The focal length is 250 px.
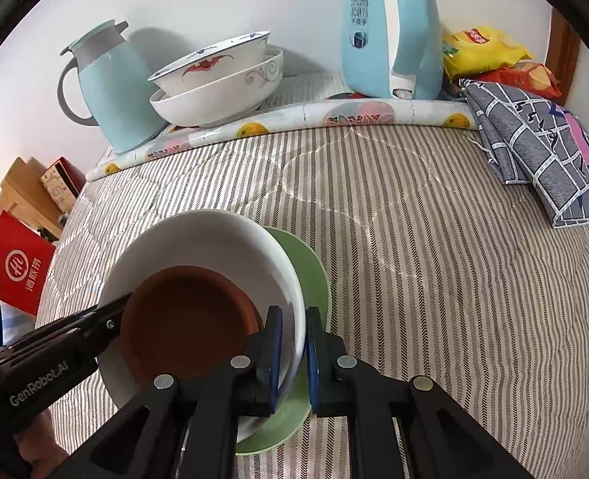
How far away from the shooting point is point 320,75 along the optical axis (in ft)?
1.155

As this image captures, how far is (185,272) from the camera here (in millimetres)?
113

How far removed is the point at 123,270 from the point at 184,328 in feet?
0.188

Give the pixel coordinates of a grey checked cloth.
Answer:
(541, 154)

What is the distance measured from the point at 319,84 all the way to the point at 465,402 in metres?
0.420

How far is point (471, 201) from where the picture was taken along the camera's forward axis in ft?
0.609

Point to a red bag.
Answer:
(15, 262)

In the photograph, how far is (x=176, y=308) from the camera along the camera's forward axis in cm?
11.2

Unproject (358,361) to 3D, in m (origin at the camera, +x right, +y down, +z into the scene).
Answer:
(0.022, 0.042, 0.076)

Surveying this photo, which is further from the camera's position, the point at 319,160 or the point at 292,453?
the point at 319,160

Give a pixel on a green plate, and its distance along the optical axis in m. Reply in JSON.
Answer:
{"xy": [312, 274], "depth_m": 0.136}

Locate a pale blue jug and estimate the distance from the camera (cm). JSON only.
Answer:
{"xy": [115, 97], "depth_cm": 25.6}

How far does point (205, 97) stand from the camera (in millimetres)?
227

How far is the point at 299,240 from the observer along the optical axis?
0.148 m

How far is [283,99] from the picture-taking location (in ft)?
1.044

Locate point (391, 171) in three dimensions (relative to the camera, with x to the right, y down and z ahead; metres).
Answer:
(0.092, -0.065, 0.216)

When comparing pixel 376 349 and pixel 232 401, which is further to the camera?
pixel 376 349

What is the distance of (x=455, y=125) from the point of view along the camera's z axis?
0.228 m

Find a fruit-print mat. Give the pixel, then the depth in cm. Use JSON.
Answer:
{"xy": [308, 115], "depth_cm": 24.8}

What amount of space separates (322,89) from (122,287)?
353 mm

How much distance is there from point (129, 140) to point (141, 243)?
0.312 metres

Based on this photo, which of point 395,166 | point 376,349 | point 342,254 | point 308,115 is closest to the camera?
point 376,349

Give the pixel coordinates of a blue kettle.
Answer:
(389, 37)
